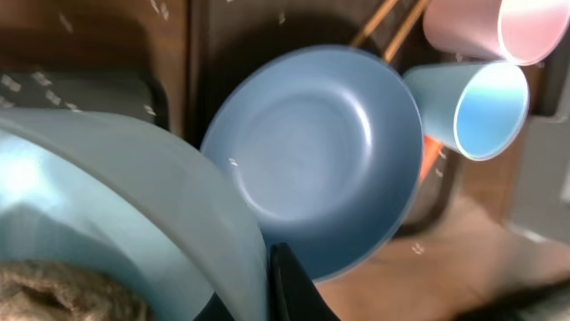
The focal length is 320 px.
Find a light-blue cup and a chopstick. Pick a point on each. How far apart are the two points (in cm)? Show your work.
Light-blue cup: pixel (489, 94), depth ≈ 27.1 cm
Chopstick: pixel (414, 17), depth ≈ 29.1 cm
Gap across the image ≈ 9.2 cm
Depth gap = 29.1 - 27.1 = 2.0 cm
Total distance = √(gap across the image² + depth gap²) = √(9.2² + 2.0²) = 9.4 cm
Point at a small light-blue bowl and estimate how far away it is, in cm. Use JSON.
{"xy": [314, 142], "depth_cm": 29.5}
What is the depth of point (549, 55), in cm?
36.9
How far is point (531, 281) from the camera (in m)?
0.508
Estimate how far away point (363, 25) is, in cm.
28.1
